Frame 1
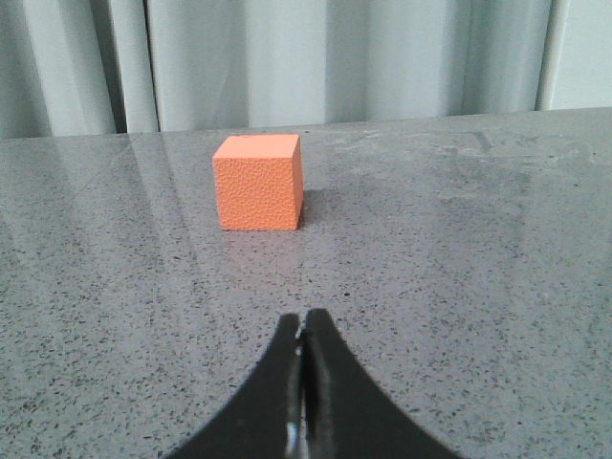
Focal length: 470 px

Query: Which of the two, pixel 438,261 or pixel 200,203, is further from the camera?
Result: pixel 200,203
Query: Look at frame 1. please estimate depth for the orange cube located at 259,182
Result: about 0.348 m
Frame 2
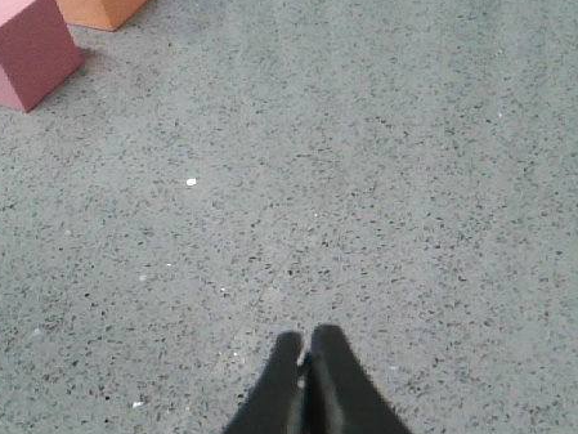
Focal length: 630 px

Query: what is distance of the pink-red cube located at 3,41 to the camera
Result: about 0.399 m
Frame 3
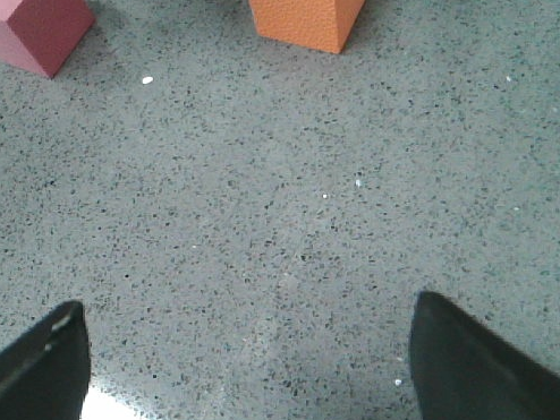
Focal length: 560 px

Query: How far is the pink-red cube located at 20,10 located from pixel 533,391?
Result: about 0.369 m
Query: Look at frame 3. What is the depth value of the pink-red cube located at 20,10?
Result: about 0.349 m
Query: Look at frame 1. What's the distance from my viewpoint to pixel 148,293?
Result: about 0.294 m
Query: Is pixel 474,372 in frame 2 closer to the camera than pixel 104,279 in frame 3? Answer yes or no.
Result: yes
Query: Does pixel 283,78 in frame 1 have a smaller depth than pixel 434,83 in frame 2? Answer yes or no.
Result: no
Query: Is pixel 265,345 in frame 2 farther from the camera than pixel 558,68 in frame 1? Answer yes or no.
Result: no
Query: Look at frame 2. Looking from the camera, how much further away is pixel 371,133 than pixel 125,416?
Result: about 0.102 m
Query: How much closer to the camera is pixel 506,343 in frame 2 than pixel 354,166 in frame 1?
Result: 0.217 m
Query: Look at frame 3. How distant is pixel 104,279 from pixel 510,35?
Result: about 0.291 m
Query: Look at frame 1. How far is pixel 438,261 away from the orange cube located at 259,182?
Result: about 0.139 m
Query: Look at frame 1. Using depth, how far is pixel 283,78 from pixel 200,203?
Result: about 0.295 m
